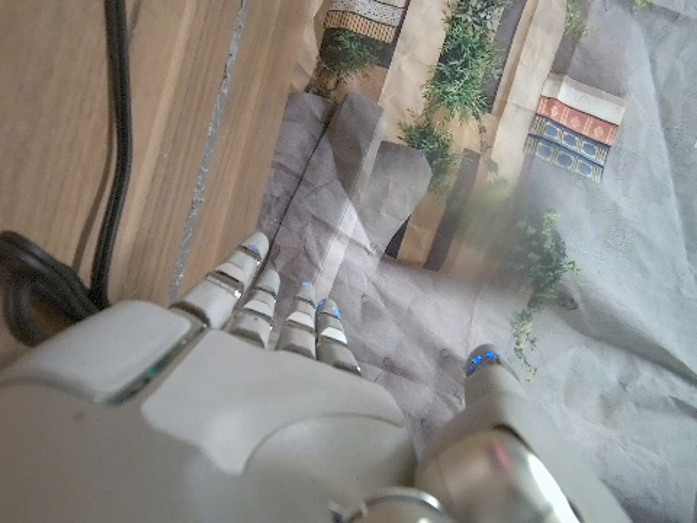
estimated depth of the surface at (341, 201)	0.561 metres
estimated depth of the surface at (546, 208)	0.575 metres
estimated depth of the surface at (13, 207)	0.108 metres
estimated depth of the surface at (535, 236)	0.557 metres
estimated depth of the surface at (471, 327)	0.575 metres
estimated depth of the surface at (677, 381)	0.601 metres
